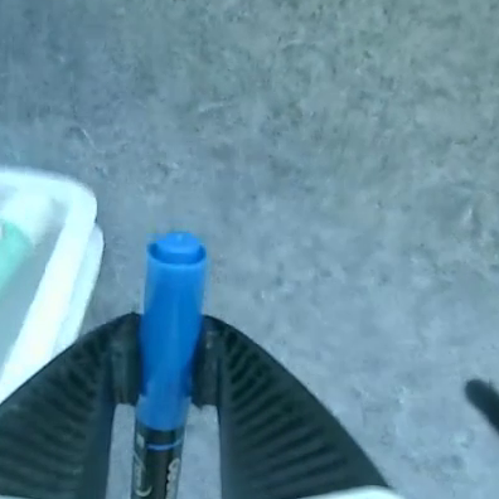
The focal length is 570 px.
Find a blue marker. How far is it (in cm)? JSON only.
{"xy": [177, 255], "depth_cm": 11.4}
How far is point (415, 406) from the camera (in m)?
0.23
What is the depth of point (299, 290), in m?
0.23
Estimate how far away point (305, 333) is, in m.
0.23
